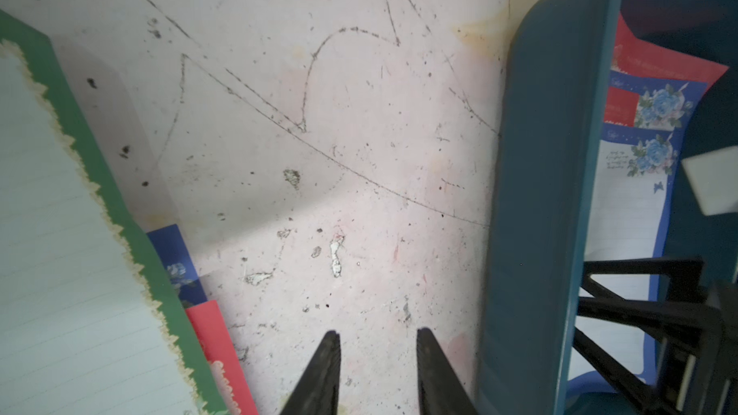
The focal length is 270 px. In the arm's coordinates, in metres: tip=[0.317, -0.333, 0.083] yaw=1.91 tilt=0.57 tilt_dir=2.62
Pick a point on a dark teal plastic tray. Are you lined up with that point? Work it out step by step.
Dark teal plastic tray: at (690, 5)
Going straight down, the gripper lands at: (328, 275)
Offset right in the image ≈ 0.257 m
Offset up in the image ≈ 0.165 m
Image right, in the arm's axes = (cos(yaw), sin(yaw)) = (cos(1.91), sin(1.91)) = (-0.333, 0.943)
Image up, in the arm's axes = (-sin(yaw), cos(yaw)) = (-0.943, -0.333)
Move = offset right × image right + offset up × image up = 0.257 × (-0.333, 0.943) + 0.165 × (-0.943, -0.333) = (-0.241, 0.187) m
New position = tip + move = (0.317, -0.333) + (-0.241, 0.187) = (0.076, -0.146) m
Length of the move = √((-0.241)² + 0.187²) = 0.305 m
Lined up (within 0.02 m)? 0.305 ≥ 0.02, so no
